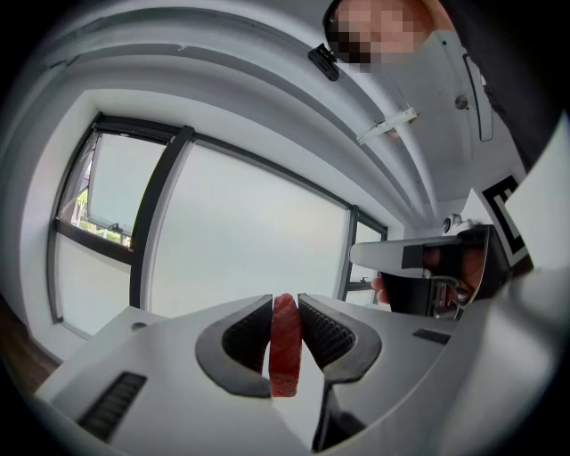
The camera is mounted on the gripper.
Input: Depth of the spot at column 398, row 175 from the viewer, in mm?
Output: 930
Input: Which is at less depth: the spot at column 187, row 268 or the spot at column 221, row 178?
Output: spot at column 187, row 268
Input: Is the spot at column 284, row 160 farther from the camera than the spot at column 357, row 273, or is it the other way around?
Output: spot at column 357, row 273
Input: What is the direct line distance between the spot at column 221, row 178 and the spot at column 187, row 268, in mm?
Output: 620
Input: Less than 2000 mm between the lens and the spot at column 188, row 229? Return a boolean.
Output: true
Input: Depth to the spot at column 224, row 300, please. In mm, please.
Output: 795
